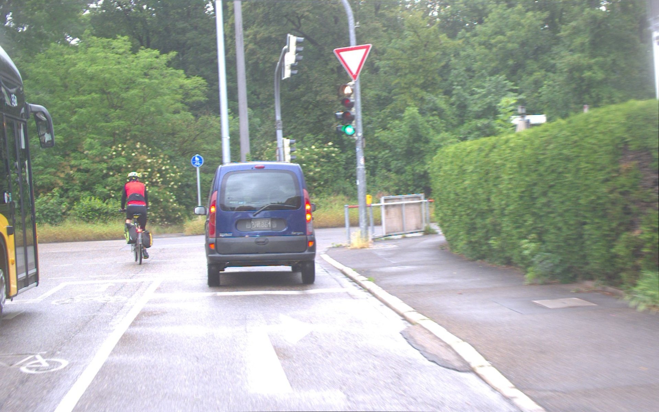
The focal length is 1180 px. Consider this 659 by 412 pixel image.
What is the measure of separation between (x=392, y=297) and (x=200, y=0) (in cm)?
6619

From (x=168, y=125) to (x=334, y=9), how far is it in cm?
864

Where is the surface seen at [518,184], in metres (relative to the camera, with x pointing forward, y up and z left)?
(15.82, 0.23, -2.58)

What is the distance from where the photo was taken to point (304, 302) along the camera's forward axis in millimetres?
15126

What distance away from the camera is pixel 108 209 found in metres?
41.6

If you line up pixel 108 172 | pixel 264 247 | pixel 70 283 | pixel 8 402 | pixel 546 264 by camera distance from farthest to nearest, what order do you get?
1. pixel 108 172
2. pixel 70 283
3. pixel 264 247
4. pixel 546 264
5. pixel 8 402

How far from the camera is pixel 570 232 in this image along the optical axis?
14171 millimetres

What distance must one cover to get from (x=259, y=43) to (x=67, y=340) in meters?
40.1

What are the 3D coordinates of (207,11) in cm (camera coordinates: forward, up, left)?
(7859, 1260, 803)

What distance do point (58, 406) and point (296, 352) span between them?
3.04 m

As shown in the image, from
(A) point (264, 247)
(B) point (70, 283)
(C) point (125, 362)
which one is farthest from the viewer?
(B) point (70, 283)

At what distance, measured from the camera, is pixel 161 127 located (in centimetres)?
4748

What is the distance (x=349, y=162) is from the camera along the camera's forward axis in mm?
49625

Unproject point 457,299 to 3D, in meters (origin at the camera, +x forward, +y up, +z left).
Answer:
(14.21, -1.17, -1.57)

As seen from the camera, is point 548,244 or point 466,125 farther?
point 466,125

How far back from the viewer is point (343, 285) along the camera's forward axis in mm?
17256

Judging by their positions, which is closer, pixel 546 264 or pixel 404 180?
pixel 546 264

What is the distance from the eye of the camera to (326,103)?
53380 millimetres

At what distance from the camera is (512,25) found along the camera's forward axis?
56.3 metres

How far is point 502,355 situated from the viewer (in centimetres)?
977

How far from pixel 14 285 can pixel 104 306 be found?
2.00 meters

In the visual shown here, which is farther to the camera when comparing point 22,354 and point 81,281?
point 81,281

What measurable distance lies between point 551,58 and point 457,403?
163 feet
